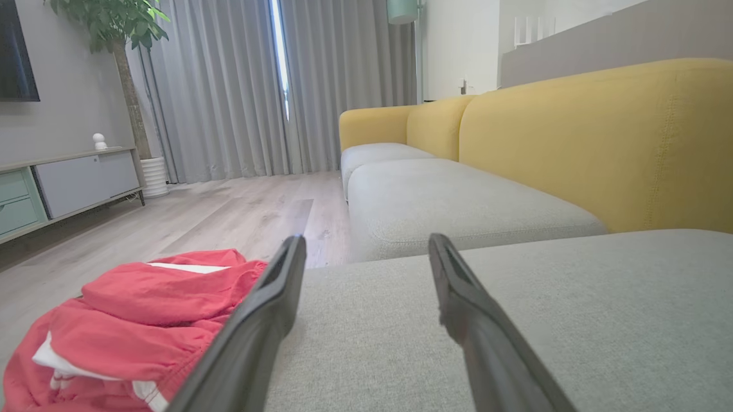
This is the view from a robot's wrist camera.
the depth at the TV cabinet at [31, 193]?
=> 64.4 inches
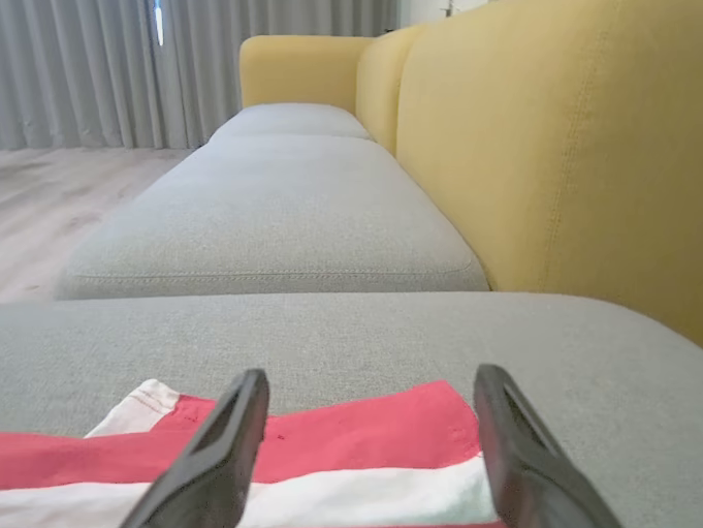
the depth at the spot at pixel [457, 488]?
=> 7.5 inches
